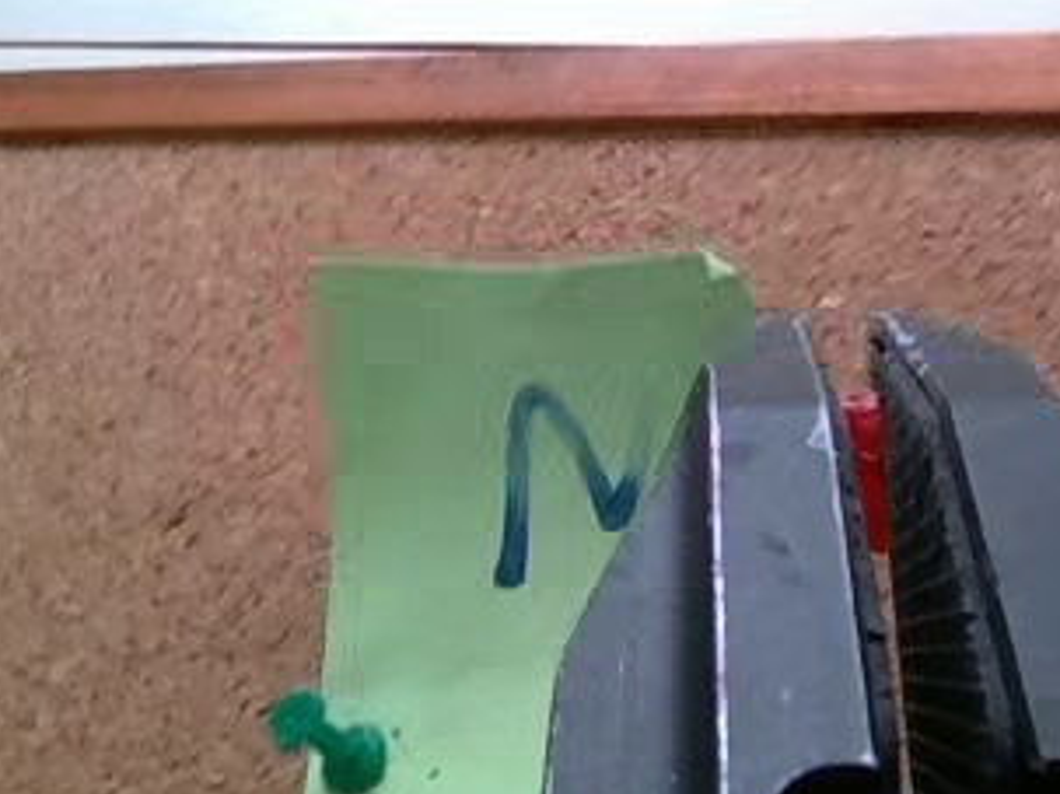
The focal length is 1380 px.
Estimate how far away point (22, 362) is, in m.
0.205
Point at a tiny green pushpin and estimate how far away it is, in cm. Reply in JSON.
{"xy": [355, 753], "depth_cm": 14.1}
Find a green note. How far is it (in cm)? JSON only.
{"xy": [502, 403], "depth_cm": 15.8}
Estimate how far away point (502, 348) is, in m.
0.158
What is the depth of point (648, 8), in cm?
23.1
